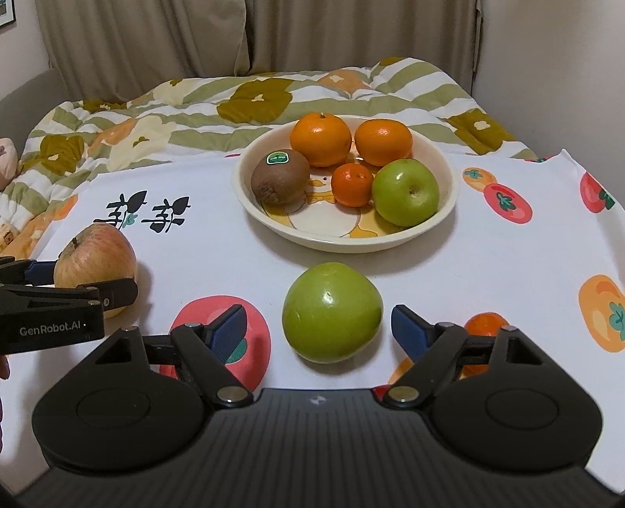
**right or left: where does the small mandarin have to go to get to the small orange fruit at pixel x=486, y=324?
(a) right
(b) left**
(a)

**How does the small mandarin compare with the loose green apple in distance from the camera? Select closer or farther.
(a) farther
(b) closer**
(a)

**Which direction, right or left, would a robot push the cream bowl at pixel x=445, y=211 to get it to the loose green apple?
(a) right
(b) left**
(b)

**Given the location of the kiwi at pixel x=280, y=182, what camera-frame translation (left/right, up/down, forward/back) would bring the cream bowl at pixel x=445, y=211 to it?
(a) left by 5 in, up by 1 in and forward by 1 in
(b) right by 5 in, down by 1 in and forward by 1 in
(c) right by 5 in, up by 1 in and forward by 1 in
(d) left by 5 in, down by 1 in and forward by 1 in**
(a)

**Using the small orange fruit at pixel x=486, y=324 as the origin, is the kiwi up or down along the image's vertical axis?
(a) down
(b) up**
(b)

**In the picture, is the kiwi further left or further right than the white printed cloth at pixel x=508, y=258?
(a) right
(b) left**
(b)

